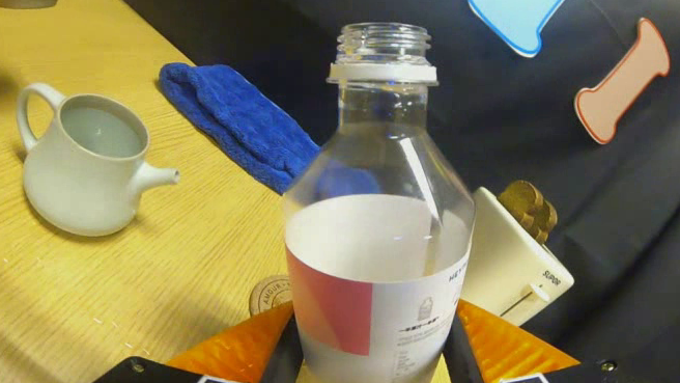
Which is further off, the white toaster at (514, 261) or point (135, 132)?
white toaster at (514, 261)
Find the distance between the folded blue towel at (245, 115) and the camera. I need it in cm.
37.8
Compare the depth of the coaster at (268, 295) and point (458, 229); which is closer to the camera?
point (458, 229)
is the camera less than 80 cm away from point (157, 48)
Yes.
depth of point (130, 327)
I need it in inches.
5.3
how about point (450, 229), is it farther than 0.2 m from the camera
No.
